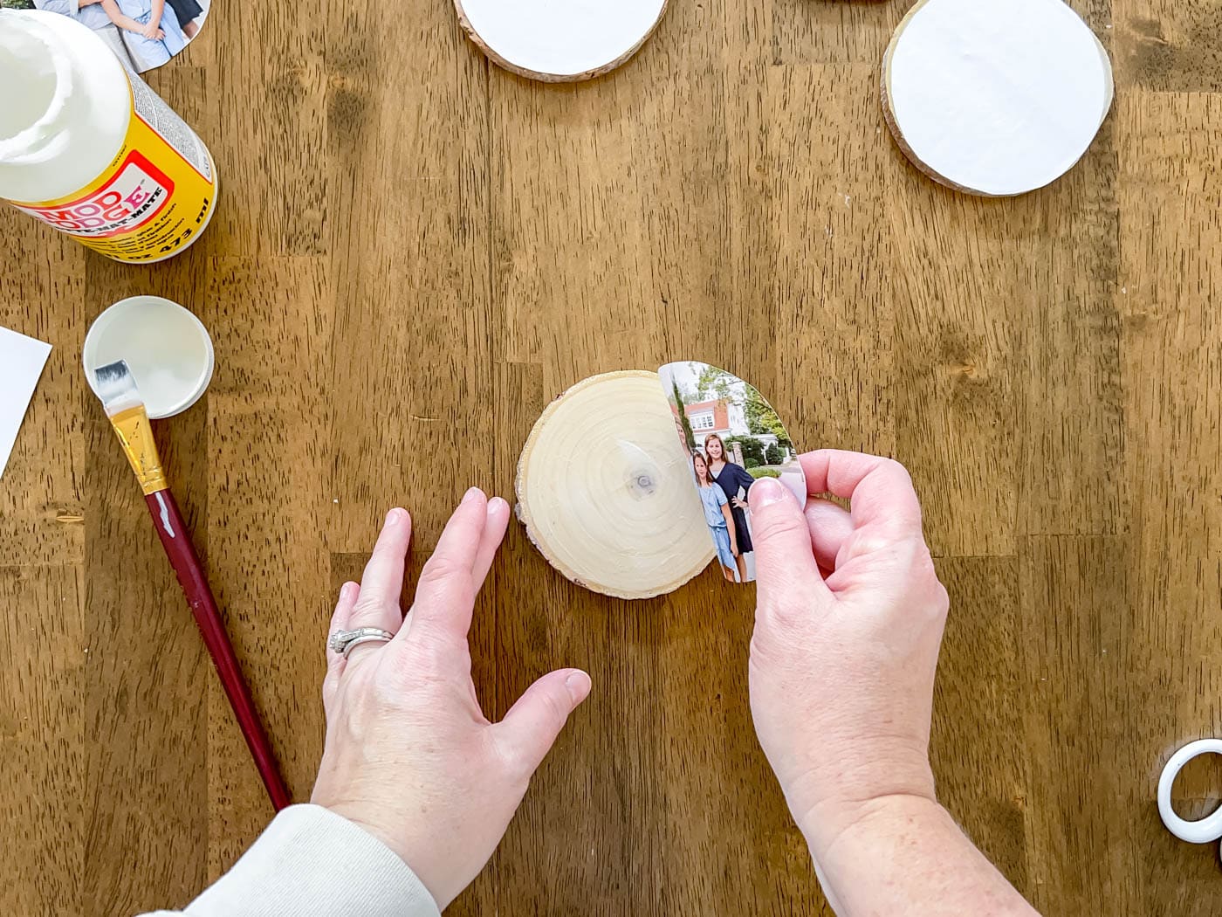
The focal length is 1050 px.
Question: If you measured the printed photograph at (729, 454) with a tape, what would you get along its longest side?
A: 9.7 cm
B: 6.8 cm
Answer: A

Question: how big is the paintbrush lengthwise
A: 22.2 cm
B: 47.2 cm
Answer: A

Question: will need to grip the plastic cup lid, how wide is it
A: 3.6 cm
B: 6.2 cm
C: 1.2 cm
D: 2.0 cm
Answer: B

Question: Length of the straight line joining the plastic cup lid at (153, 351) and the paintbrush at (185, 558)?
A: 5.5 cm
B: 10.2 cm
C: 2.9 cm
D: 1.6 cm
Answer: B

